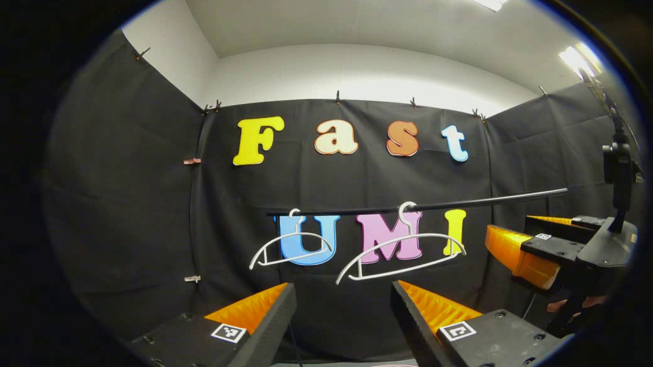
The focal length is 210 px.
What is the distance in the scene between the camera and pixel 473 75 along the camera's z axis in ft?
5.33

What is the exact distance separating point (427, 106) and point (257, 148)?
1.19 meters

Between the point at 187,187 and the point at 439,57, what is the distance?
2.83m

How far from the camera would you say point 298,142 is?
1.11 meters

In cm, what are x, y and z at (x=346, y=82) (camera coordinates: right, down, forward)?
(16.6, -108.6, 168.5)

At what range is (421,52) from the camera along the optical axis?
5.629 ft

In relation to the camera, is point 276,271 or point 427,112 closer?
point 276,271

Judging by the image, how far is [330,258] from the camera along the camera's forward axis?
0.95m

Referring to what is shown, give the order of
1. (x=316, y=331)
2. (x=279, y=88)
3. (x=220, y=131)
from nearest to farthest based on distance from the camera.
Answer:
(x=316, y=331) → (x=220, y=131) → (x=279, y=88)

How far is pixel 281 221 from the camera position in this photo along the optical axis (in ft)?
3.27

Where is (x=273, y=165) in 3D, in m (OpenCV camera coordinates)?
(-0.291, -0.114, 1.074)

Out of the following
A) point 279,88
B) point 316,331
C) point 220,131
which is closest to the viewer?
point 316,331

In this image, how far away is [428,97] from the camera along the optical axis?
1578 millimetres

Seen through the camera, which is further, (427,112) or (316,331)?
(427,112)

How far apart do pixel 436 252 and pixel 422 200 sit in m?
0.35

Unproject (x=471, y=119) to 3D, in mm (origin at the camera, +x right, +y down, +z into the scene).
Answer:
(1095, -580, 1180)

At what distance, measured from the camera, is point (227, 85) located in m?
1.71

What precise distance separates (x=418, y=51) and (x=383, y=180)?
2041mm

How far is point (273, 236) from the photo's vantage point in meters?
0.99

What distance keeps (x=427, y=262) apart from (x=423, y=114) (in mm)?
1090

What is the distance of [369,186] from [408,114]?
647 mm

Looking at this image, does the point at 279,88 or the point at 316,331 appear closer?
the point at 316,331

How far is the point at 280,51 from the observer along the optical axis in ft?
5.87
